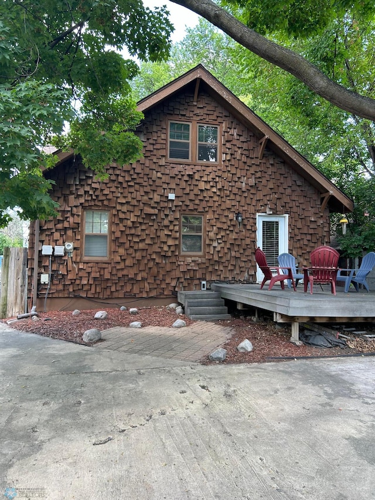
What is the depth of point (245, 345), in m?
4.746
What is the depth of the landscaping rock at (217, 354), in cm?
431.2
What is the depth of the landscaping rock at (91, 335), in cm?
521.9
